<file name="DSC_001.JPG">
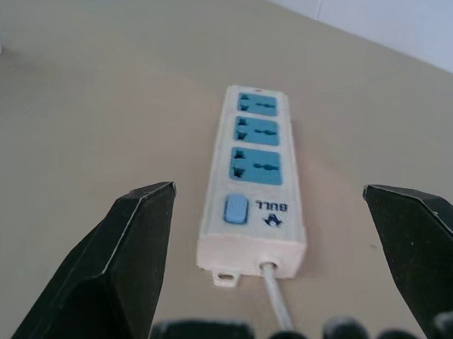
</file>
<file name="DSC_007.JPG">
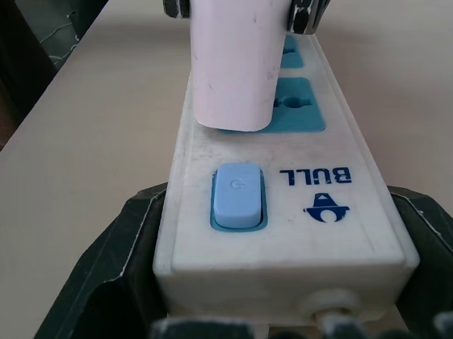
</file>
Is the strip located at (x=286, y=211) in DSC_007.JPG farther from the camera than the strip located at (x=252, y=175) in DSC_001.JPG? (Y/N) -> N
